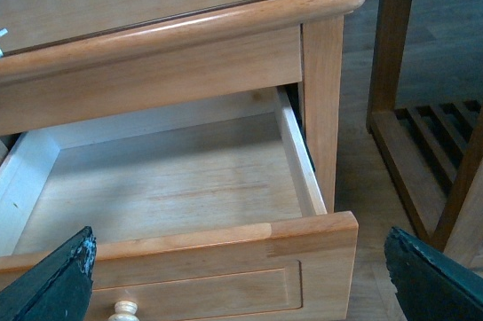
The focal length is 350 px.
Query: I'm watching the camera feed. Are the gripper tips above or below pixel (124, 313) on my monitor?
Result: above
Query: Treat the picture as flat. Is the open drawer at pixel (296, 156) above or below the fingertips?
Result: above
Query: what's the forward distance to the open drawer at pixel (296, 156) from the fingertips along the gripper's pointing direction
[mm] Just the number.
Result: 211
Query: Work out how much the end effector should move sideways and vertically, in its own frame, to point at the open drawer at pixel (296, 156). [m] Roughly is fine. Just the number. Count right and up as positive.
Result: (0.08, -0.10)
